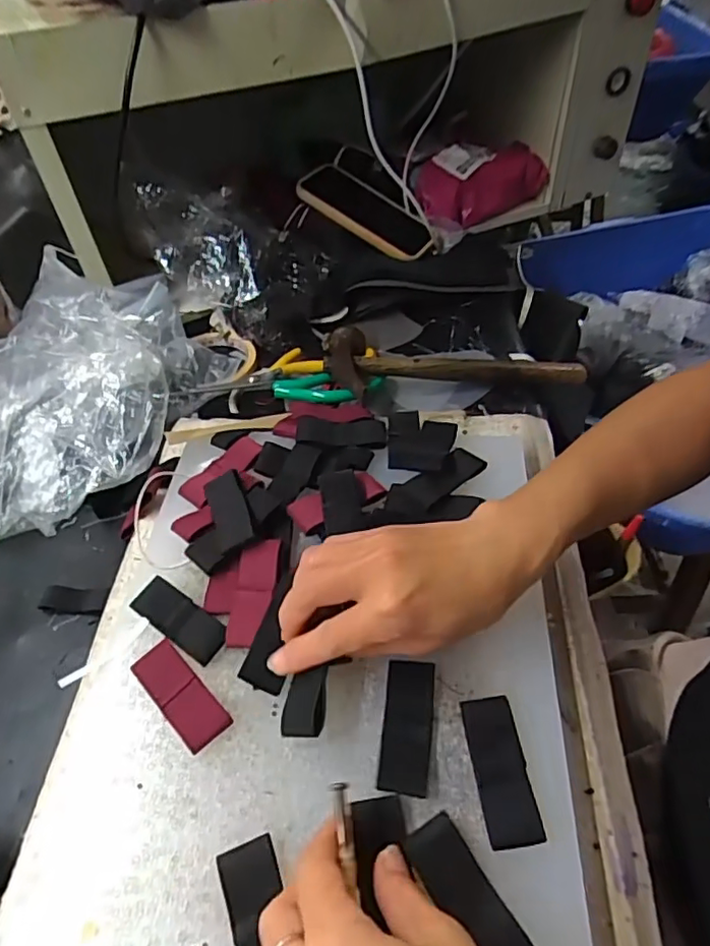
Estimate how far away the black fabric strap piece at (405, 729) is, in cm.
30.1
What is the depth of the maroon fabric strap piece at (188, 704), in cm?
32.2
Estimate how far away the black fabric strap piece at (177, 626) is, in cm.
35.1
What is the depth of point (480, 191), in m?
0.701
